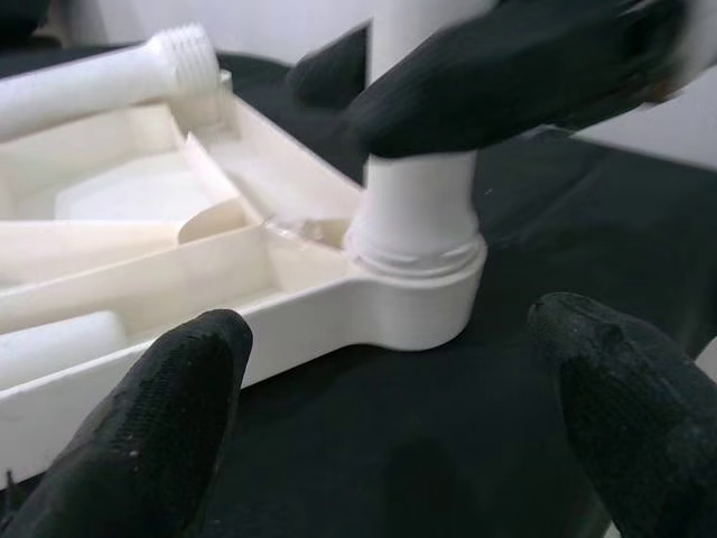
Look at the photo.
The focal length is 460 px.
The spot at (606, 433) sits 7 cm from the camera.
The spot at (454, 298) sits 19 cm from the camera.
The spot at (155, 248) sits 20 cm from the camera.
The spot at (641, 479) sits 6 cm from the camera.
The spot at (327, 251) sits 19 cm from the camera.
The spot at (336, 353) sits 20 cm from the camera.
